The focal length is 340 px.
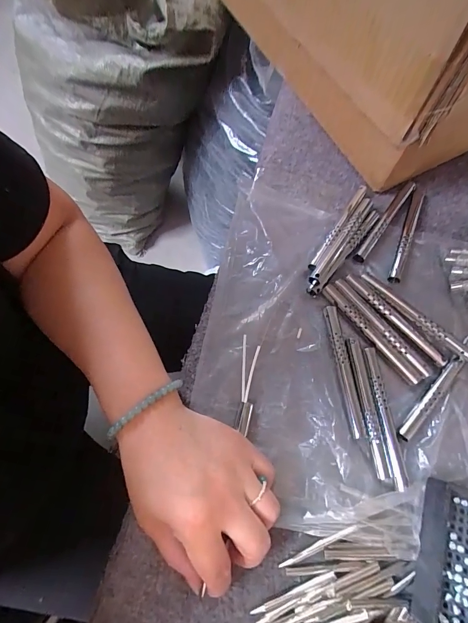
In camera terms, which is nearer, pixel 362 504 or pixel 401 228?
pixel 362 504

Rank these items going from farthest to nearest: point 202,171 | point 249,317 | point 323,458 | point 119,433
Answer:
point 202,171
point 249,317
point 323,458
point 119,433

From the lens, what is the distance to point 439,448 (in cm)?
26.8

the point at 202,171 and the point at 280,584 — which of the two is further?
the point at 202,171

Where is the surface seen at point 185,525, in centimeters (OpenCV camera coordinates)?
(-2.8, 12.5, 19.8)

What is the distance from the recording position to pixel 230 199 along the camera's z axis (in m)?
0.747

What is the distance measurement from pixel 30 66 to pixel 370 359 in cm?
79.9

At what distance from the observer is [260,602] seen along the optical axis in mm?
232

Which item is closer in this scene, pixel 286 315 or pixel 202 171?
pixel 286 315

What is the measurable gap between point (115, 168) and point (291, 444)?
0.736 meters

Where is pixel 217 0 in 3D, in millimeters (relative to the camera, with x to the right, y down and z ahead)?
(-24, -459, 502)

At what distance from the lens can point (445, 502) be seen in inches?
9.39

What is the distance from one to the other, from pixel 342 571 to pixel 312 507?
0.140ft

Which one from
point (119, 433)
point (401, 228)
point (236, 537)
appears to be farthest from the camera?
point (401, 228)

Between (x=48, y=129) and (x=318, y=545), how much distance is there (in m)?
0.863

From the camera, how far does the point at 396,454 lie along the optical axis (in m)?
0.263

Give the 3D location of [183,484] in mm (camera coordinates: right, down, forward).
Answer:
(-31, 106, 208)

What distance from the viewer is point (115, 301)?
28.7 cm

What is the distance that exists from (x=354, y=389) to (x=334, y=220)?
166 millimetres

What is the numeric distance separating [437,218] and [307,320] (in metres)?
0.182

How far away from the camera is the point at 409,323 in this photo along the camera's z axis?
294 mm

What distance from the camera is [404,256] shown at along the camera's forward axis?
0.326 metres

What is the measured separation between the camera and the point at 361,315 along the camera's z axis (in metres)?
0.300
